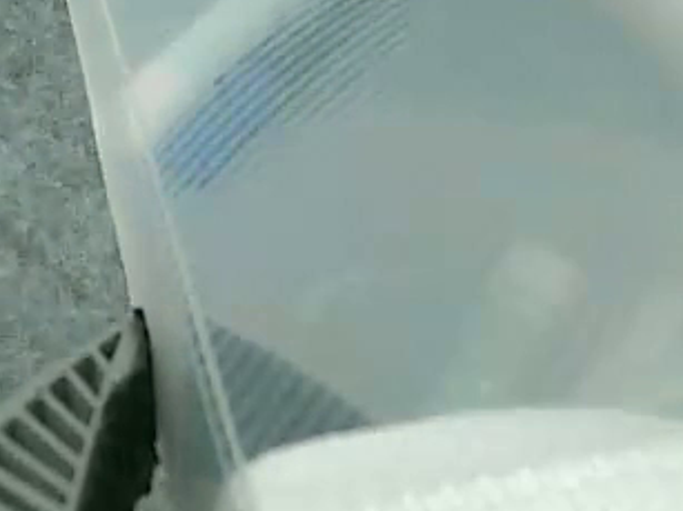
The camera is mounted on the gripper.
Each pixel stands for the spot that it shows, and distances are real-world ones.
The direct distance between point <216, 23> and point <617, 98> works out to 9.2 cm.
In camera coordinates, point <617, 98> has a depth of 22.9 cm.
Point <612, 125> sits 22.8 cm from the camera.
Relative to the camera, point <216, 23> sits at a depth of 20.0 cm.
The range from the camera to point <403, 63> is 21.4 cm.
